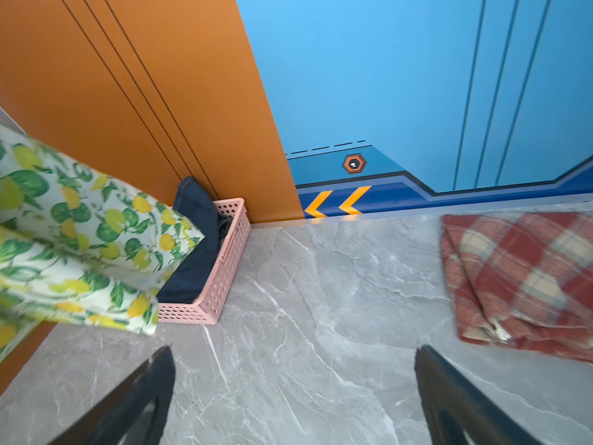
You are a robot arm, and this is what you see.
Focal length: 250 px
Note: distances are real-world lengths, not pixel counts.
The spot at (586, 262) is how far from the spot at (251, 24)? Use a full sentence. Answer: The vector from the spot at (251, 24) to the spot at (586, 262) has a length of 56.9 cm.
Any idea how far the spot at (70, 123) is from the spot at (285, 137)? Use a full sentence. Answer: The segment joining the spot at (70, 123) and the spot at (285, 137) has a length of 48.1 cm.
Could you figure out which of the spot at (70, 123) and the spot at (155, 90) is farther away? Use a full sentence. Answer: Between the spot at (70, 123) and the spot at (155, 90), the greater distance from the camera belongs to the spot at (70, 123).
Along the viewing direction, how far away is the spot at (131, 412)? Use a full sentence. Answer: The distance from the camera to the spot at (131, 412) is 7.2 cm.
